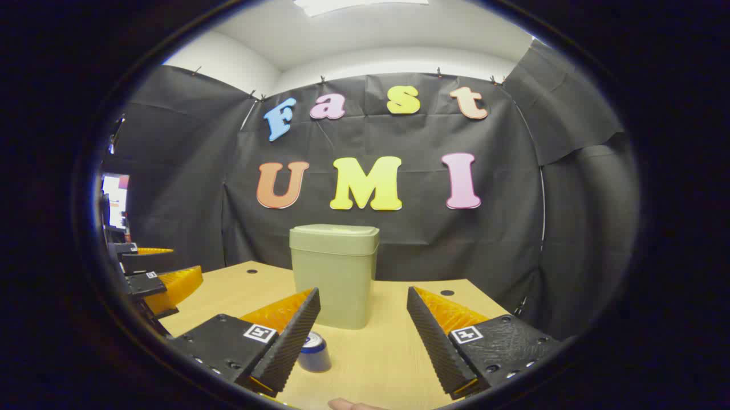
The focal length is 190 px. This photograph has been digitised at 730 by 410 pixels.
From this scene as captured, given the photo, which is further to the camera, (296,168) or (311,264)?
(296,168)

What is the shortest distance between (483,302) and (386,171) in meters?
0.766

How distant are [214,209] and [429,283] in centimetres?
126.6

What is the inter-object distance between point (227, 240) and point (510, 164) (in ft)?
5.453

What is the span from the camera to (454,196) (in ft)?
2.442

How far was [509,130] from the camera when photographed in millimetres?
649

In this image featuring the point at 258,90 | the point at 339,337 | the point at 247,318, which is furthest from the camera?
the point at 258,90

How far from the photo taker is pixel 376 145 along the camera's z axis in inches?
34.80

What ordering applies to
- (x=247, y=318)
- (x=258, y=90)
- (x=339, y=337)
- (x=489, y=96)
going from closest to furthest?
(x=247, y=318)
(x=339, y=337)
(x=489, y=96)
(x=258, y=90)

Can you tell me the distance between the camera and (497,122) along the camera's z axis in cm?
66.8

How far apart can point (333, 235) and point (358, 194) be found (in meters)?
0.528

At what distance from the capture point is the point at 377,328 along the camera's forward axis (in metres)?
0.396

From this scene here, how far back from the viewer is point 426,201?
0.791 meters

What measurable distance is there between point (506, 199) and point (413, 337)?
755 mm

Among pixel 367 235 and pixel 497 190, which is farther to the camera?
pixel 497 190

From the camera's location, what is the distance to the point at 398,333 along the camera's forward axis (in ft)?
1.192

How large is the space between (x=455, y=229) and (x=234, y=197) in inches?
48.43

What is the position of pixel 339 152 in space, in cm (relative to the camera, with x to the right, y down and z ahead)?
(-15.4, -34.8, 91.6)

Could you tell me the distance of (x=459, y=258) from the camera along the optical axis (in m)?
0.736

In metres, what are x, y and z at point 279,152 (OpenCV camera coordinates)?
(-0.535, -0.395, 0.954)

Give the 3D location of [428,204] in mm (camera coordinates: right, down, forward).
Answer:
(269, -31, 786)

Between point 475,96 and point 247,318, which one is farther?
point 475,96

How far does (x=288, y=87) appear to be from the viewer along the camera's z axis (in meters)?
1.079
